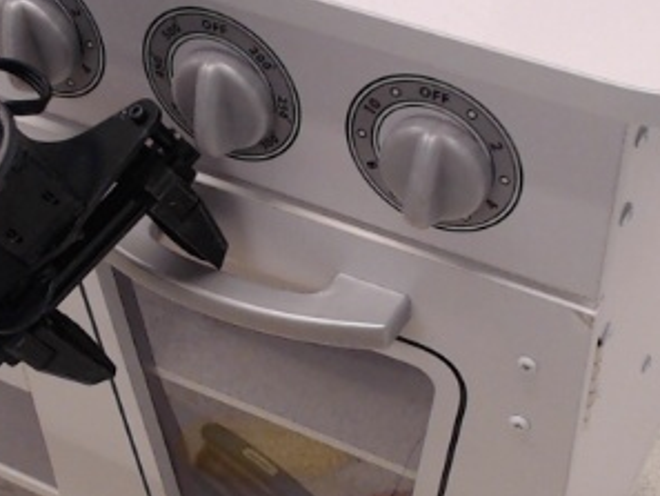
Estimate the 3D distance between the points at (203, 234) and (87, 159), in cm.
4.9
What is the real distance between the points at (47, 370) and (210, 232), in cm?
7.2
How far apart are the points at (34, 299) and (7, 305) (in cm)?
0.9
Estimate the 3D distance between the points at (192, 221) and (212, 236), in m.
0.013
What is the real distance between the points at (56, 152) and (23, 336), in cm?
6.2
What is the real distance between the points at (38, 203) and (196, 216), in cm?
6.0
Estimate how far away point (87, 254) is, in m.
0.450
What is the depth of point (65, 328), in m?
0.475
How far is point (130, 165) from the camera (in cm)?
44.5
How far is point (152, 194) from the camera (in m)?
0.444
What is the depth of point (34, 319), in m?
0.445
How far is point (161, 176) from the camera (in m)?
0.441
